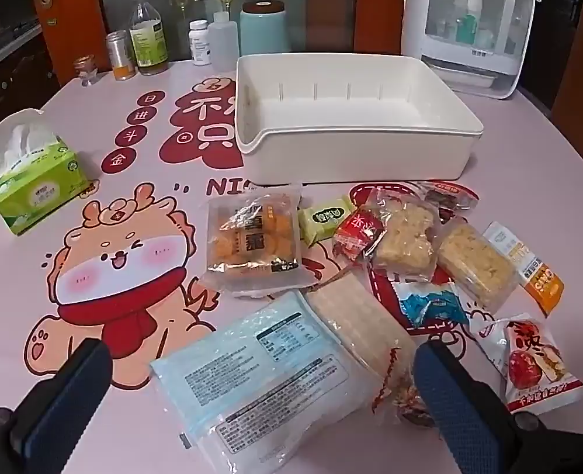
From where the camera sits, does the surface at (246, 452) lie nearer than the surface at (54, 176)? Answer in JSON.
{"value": true}
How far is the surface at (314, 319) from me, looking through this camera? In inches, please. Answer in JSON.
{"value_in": 11.7}
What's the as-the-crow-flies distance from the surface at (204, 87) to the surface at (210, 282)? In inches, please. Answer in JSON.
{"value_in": 18.5}
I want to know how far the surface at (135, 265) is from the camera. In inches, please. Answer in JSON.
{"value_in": 14.0}
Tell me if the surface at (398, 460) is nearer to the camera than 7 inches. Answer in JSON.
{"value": false}
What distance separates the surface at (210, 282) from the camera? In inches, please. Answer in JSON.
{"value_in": 12.5}
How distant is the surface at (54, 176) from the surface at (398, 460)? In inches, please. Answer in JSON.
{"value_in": 19.2}
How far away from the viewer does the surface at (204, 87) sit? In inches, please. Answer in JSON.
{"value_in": 25.1}
